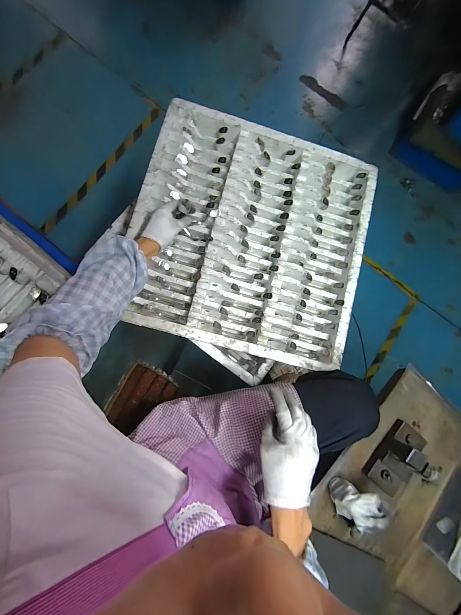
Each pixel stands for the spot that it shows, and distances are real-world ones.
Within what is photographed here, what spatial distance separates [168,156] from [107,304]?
387mm

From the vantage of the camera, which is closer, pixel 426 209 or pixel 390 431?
pixel 390 431

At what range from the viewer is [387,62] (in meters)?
1.594

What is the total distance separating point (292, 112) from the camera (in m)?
1.536

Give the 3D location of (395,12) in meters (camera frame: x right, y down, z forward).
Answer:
(1.164, -2.080, 1.710)

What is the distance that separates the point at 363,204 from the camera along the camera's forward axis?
0.615m

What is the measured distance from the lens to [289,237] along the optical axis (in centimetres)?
58.4

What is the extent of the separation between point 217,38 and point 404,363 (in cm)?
241.5

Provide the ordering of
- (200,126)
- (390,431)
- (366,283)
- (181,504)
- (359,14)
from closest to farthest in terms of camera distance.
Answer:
(181,504) < (390,431) < (200,126) < (366,283) < (359,14)

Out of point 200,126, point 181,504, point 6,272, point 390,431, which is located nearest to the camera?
point 181,504

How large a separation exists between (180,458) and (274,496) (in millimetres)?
187

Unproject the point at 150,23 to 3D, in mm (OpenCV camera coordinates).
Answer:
(-521, -1838, 1573)

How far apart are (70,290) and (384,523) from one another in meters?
0.665

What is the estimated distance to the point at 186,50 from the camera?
1612 mm

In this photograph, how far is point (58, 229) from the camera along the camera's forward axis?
4.204 ft

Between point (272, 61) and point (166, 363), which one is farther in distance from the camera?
point (272, 61)

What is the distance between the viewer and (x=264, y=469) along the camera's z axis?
0.325 metres

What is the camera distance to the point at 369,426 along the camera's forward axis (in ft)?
1.433

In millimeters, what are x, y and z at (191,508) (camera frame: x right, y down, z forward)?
(-39, 199, 241)

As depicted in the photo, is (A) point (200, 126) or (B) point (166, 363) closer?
(A) point (200, 126)

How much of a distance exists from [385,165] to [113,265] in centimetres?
189.1

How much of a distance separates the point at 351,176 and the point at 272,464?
692 mm

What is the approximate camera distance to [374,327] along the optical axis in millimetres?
1392
